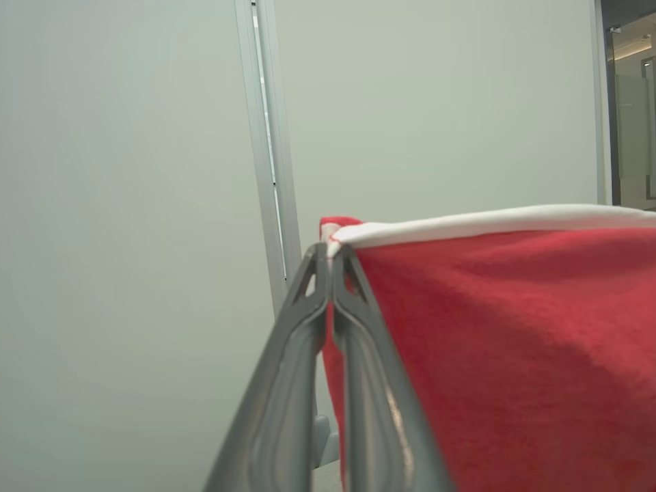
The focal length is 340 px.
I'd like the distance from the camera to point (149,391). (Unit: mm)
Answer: 614
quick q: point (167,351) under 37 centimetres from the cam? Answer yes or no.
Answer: No
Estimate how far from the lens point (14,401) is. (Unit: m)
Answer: 0.537
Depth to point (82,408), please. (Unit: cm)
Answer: 57.6
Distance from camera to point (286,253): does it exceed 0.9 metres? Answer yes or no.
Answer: No
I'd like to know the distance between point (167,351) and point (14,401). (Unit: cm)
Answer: 25.4
